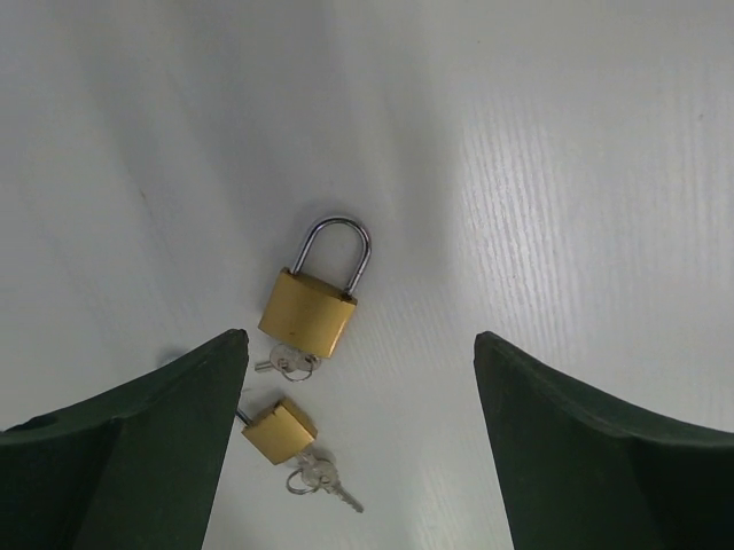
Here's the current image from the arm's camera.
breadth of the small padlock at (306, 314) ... 3 cm
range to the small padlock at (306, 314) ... 20 cm
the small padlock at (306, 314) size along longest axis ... 6 cm
